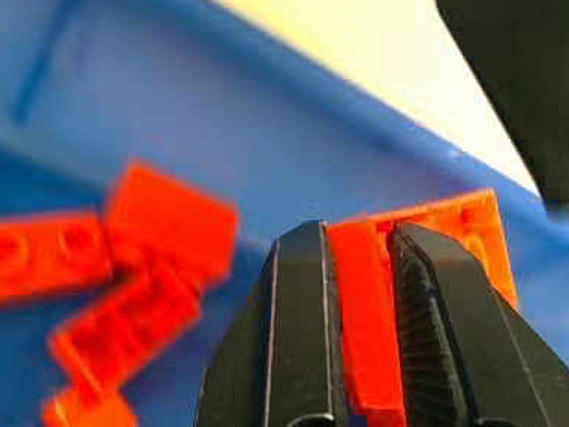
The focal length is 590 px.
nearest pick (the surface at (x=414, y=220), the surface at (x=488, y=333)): The surface at (x=488, y=333)
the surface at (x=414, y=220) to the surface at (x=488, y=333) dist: 6.5 cm
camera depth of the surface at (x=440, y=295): 7.2 cm
